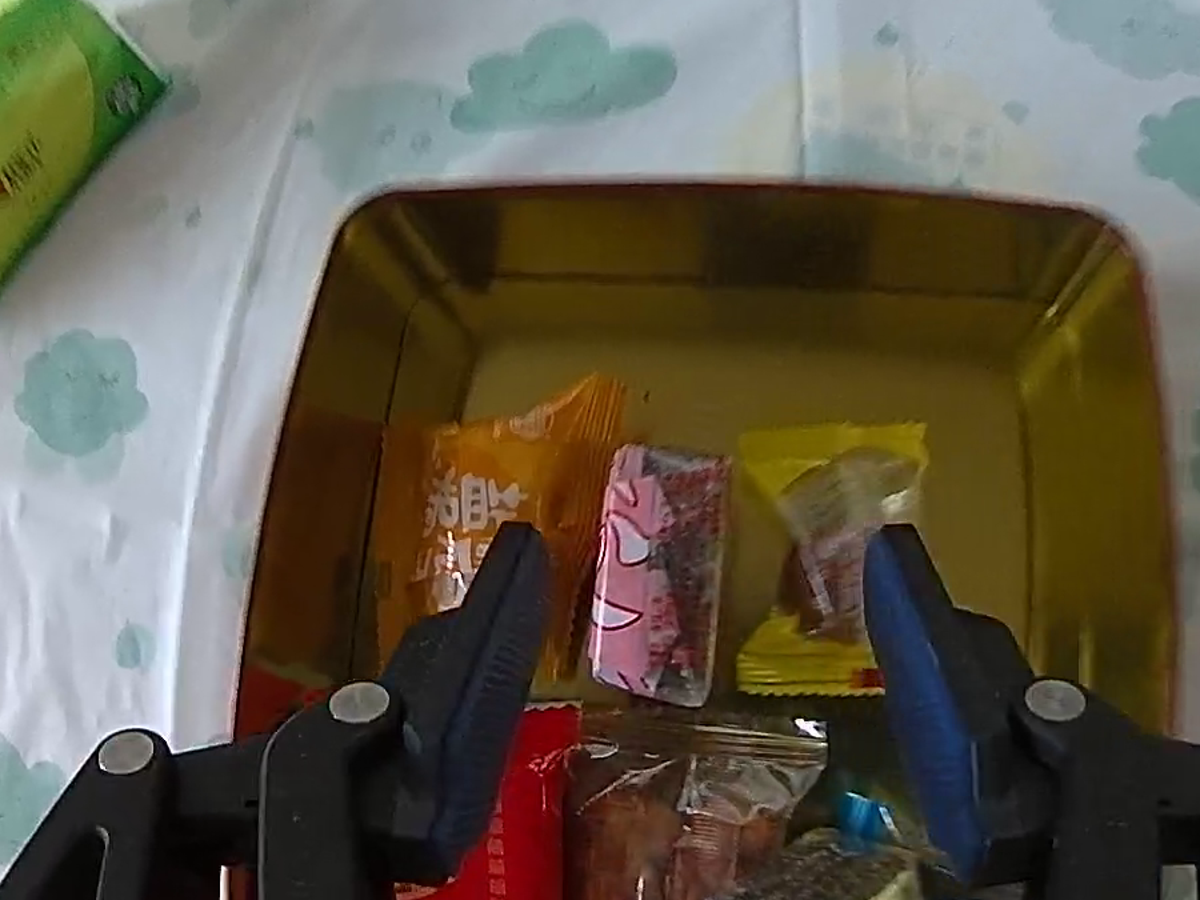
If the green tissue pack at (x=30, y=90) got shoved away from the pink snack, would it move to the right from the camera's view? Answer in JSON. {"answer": "no"}
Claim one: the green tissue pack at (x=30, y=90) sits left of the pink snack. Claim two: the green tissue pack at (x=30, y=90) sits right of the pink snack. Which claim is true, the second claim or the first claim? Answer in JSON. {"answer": "the first claim"}
